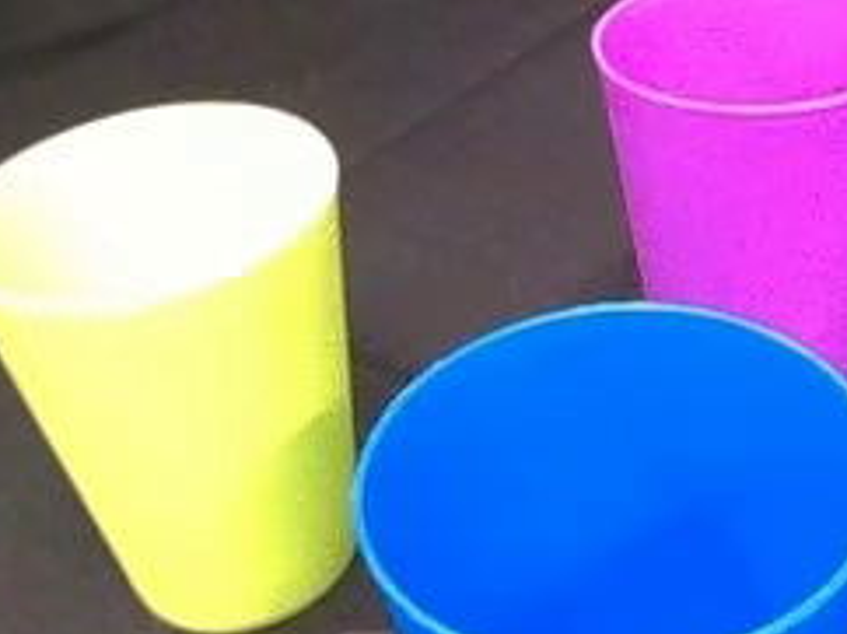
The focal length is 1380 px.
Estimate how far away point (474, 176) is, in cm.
38.6
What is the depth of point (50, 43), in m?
0.482
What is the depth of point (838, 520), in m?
0.177
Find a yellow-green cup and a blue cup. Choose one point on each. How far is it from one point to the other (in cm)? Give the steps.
Yellow-green cup: at (162, 355), depth ≈ 20.5 cm
Blue cup: at (624, 572), depth ≈ 21.5 cm
Gap across the image ≈ 7.7 cm
Depth gap = 21.5 − 20.5 = 1.0 cm
Distance = √(gap across the image² + depth gap²) = √(7.7² + 1.0²) = 7.8 cm
